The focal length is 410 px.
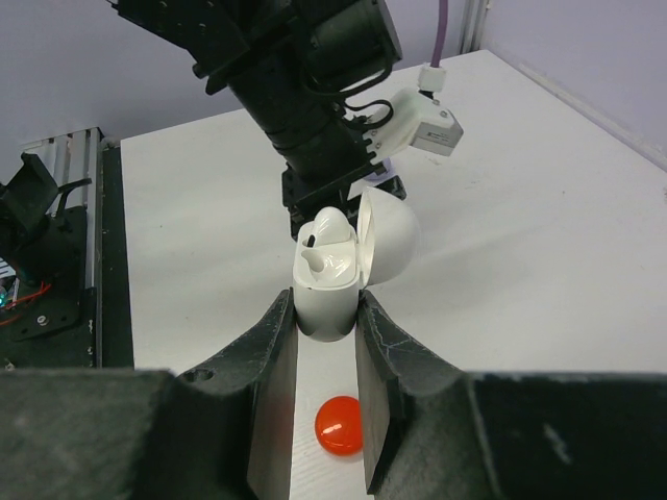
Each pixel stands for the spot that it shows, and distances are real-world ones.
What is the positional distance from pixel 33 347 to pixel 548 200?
619mm

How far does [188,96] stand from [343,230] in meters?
0.683

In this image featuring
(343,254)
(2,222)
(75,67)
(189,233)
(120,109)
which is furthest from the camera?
(120,109)

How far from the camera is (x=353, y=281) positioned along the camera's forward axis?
0.386 ft

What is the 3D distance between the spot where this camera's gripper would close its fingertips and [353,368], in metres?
0.259

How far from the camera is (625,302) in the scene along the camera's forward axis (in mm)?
417

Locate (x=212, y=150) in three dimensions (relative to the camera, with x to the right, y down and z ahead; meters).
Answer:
(-0.188, -0.156, 0.629)

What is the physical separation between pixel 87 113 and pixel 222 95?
0.225 meters

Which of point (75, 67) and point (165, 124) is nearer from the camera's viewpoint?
point (75, 67)

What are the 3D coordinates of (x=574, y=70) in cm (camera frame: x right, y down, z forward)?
(37.8, -28.3, 63.0)

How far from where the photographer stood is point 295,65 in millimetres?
271

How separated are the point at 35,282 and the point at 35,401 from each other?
1.728 ft

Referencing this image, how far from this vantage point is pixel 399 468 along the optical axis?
0.221 ft

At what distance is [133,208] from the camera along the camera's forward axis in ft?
1.824

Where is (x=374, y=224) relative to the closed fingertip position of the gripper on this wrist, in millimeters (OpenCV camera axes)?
(14, -25, -27)

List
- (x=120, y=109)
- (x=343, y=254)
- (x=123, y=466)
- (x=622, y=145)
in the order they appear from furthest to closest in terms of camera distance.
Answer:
(x=120, y=109), (x=622, y=145), (x=343, y=254), (x=123, y=466)

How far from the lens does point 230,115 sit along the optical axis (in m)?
0.689

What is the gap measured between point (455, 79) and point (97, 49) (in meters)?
0.588

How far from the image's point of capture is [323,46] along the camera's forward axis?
0.835 ft

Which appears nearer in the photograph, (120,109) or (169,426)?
(169,426)

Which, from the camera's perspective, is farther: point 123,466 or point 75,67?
point 75,67

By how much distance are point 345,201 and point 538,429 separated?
31.5cm

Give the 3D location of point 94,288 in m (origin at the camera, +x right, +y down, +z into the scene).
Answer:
(-0.275, 0.042, 0.465)

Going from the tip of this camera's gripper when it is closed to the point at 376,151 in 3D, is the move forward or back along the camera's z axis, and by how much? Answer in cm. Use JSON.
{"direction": "forward", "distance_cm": 16.9}

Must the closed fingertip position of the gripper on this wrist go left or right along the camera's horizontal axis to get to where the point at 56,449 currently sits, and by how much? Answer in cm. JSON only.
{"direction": "left", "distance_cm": 1.9}

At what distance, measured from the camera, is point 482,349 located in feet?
1.295

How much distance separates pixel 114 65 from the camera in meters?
0.635
